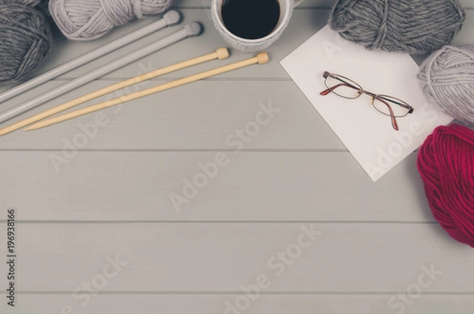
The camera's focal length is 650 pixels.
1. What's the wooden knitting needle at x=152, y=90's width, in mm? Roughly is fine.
About 7 mm.
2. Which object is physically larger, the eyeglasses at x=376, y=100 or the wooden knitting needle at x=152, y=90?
The wooden knitting needle.
